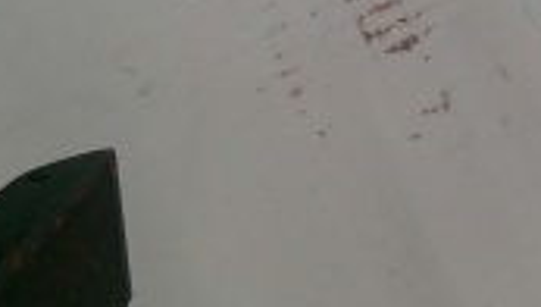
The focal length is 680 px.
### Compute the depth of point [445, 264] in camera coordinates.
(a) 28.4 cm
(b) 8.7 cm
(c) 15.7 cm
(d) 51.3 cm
a

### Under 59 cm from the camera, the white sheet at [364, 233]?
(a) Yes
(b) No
a

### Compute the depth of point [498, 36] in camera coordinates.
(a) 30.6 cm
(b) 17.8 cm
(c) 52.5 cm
a

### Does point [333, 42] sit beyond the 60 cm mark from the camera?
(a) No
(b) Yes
a

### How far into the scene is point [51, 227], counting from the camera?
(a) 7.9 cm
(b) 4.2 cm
a

